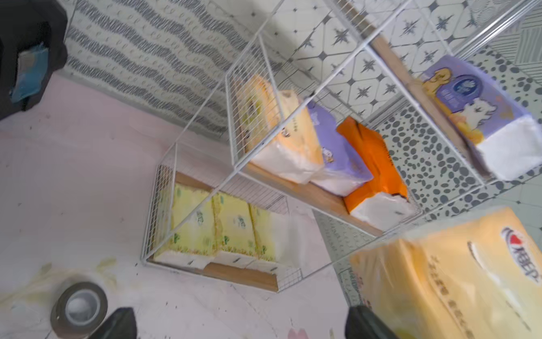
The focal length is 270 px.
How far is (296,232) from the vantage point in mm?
610

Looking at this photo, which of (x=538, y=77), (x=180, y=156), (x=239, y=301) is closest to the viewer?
(x=239, y=301)

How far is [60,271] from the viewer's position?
0.33 meters

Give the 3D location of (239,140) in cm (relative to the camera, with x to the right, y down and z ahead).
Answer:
(-4.0, -3.3, 33.5)

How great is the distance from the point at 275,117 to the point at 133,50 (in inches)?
15.44

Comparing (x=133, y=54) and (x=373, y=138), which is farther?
(x=133, y=54)

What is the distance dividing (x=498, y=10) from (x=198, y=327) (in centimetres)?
95.8

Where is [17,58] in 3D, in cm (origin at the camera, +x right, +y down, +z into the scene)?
(-30.2, -12.4, 29.0)

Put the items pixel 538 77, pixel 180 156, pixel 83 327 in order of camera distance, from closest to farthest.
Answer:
pixel 83 327
pixel 180 156
pixel 538 77

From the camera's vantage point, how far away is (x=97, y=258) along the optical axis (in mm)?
372

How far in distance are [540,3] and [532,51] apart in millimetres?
116

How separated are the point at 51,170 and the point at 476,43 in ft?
3.28

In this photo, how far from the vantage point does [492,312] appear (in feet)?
0.44

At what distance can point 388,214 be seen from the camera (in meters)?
0.42

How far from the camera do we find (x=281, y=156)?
1.010 feet

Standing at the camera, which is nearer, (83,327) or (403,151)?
(83,327)

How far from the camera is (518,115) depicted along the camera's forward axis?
305mm

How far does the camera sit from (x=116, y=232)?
0.41 m

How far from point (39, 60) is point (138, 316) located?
0.35m

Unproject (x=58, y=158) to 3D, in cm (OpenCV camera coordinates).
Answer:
(-34.5, -1.7, 40.5)

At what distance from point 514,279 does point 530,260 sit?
20mm

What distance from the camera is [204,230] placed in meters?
0.46

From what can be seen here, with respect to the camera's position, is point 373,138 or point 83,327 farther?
point 373,138
